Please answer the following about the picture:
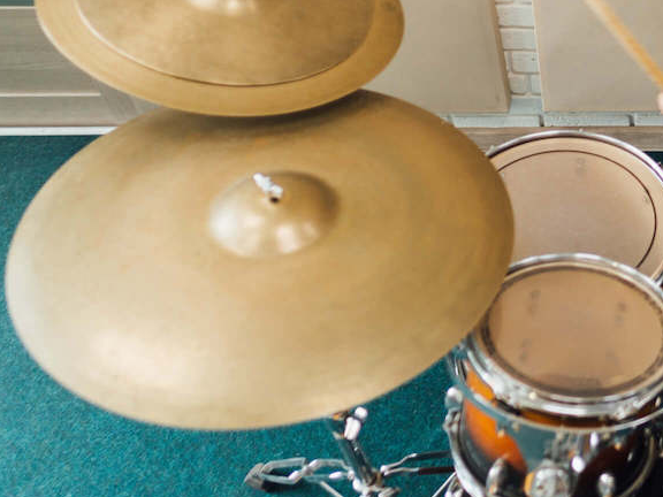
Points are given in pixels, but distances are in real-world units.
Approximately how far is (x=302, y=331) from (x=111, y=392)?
194 millimetres

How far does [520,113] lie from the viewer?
2284 mm

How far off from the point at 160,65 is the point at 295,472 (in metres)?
1.04

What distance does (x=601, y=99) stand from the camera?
6.95 ft

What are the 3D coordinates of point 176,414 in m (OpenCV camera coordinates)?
(-0.14, 0.16, 0.89)

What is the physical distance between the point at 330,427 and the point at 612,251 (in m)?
0.52

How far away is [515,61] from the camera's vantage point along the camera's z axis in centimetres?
217

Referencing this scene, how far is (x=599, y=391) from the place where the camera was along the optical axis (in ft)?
3.10

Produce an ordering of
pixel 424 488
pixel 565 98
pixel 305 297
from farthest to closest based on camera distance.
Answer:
pixel 565 98, pixel 424 488, pixel 305 297

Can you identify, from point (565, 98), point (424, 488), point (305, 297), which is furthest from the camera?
point (565, 98)

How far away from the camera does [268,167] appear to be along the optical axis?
1057mm

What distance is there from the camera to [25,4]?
8.19 feet

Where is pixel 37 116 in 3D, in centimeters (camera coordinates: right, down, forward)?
(-88, -43, 279)

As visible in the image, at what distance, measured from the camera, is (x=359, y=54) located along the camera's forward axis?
1078 millimetres

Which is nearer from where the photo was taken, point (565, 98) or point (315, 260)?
point (315, 260)

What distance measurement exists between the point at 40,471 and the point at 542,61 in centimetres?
151

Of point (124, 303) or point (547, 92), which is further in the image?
point (547, 92)

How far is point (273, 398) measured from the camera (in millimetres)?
874

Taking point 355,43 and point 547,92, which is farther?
point 547,92

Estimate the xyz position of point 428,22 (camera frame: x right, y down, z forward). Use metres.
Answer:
(0.25, -0.59, 2.07)

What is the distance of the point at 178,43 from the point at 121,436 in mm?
1231

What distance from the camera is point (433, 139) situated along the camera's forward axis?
3.51 ft

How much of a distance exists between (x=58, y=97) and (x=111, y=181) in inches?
68.4
